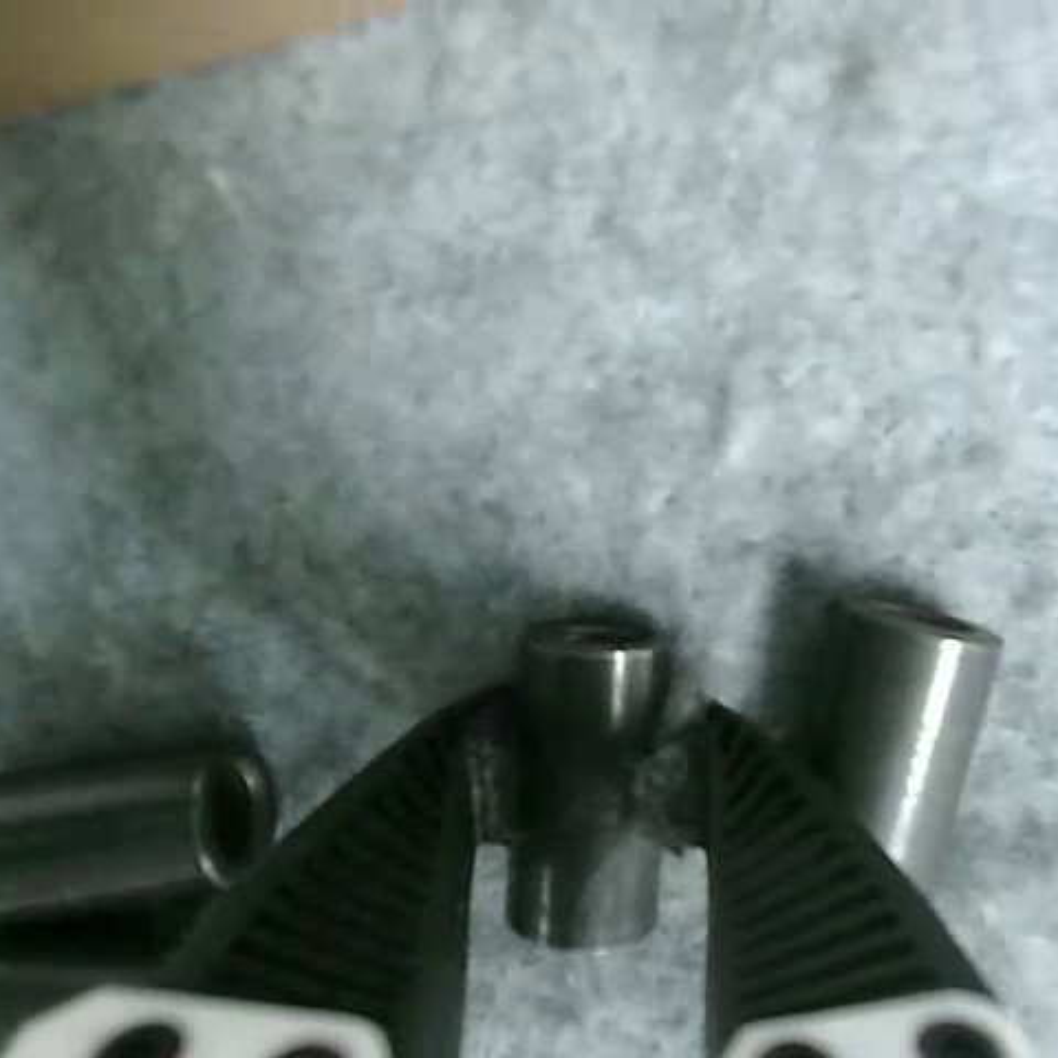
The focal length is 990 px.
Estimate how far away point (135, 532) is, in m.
0.116
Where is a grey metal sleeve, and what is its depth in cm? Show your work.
Location: (60, 838)
Edges: (87, 766), (107, 904)
Span in pixels = √((107 - 87)² + (904 - 766)²) = 139 px
Real span ≈ 1.5 cm
Depth = focal length × real span / span in pixels = 990 × 1.5 / 139 = 10.7 cm
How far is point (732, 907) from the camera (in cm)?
9.0
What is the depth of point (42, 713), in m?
0.120
